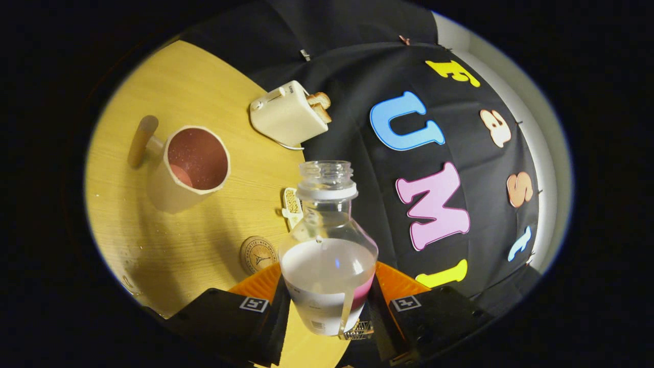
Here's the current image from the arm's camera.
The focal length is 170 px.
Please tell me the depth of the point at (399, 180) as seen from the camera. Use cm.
About 63.0 cm

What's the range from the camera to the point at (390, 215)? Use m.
About 0.636 m

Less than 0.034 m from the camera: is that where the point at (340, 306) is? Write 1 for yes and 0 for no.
0

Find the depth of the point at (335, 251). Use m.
About 0.085 m

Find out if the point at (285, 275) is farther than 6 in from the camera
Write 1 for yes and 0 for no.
0

